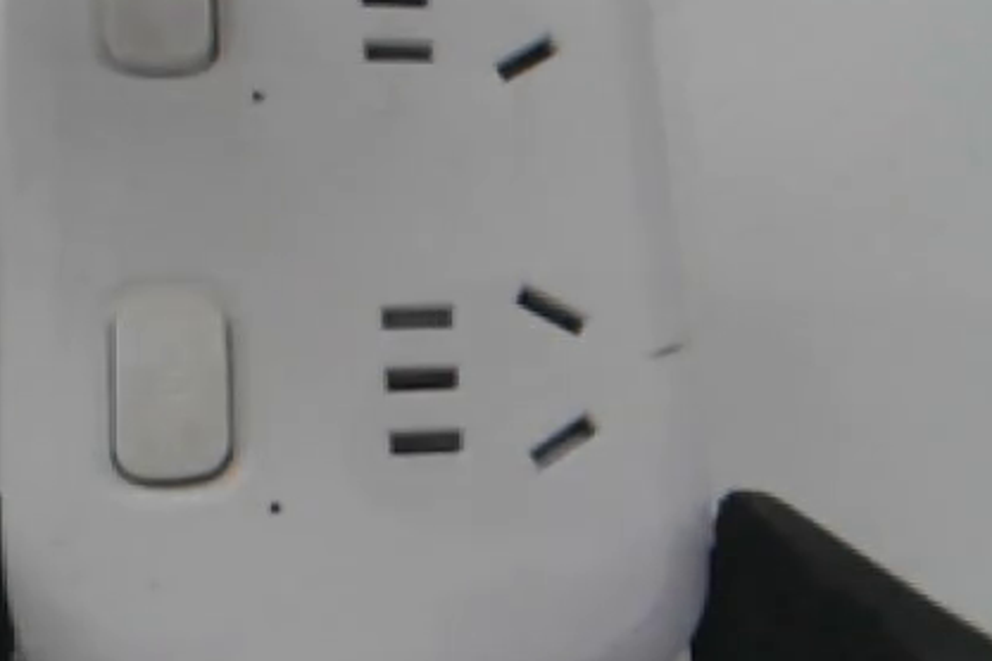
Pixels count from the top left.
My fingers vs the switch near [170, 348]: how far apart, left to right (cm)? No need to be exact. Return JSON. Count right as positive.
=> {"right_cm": -2}
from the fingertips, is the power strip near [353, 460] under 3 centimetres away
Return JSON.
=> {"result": true}
